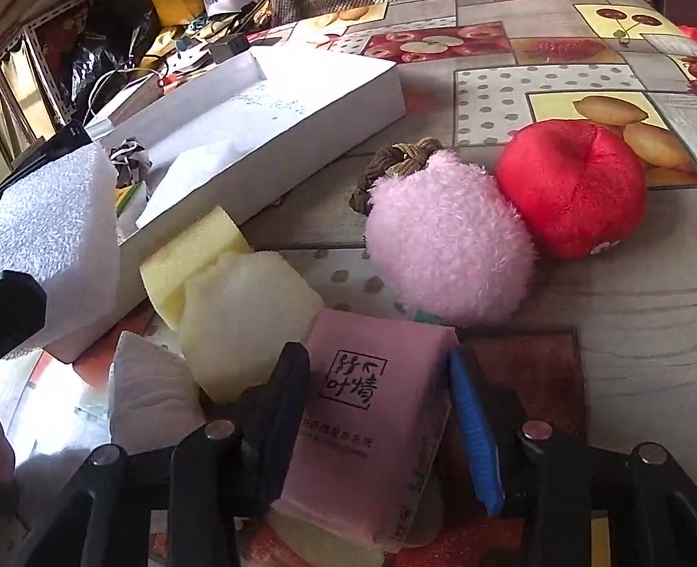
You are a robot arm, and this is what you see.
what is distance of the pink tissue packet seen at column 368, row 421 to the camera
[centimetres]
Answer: about 10.6 centimetres
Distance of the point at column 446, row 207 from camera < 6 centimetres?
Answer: no
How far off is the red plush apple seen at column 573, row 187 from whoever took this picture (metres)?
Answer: about 0.127 metres
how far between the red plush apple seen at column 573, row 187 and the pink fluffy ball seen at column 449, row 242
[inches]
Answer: about 2.0 inches
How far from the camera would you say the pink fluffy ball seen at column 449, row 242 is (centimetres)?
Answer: about 13.5 centimetres
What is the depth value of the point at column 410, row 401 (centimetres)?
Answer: about 10.6 centimetres
